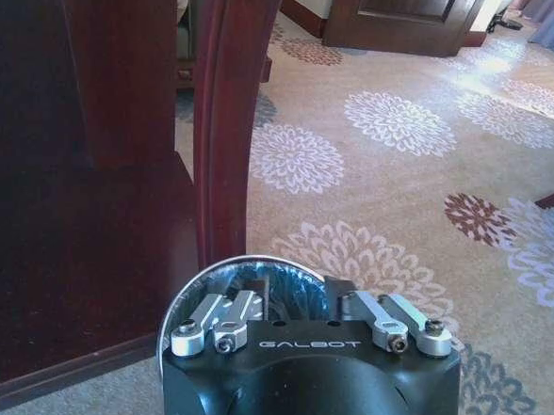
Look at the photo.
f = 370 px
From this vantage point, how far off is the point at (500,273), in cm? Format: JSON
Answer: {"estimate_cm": 89.6}
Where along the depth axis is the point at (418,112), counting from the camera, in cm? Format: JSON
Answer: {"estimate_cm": 145.4}
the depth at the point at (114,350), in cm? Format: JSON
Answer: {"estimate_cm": 53.9}
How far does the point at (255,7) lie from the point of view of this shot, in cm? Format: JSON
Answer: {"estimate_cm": 34.0}
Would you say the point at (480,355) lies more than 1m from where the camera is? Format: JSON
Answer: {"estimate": false}
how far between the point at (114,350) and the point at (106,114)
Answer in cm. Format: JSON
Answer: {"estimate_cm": 44.4}
